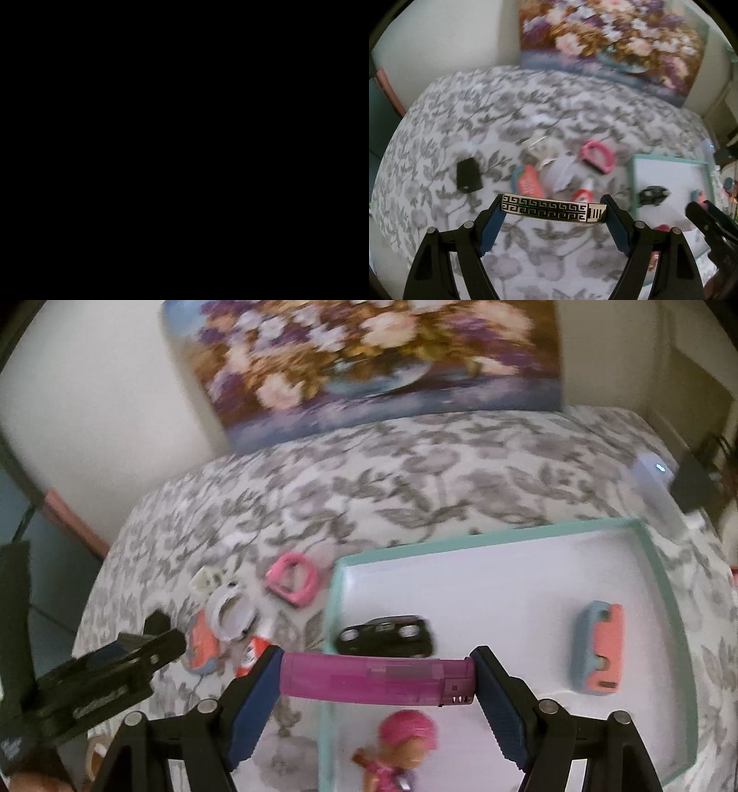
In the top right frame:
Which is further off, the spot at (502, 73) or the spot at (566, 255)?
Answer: The spot at (502, 73) lies farther out.
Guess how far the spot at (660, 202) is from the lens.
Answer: Close to 0.194 m.
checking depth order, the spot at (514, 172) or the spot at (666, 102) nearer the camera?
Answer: The spot at (514, 172) is the nearer one.
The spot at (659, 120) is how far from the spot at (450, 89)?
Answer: Estimated: 0.680 m.
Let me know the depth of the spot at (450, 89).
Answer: About 0.363 m from the camera.
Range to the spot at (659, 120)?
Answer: It's 0.300 m away.
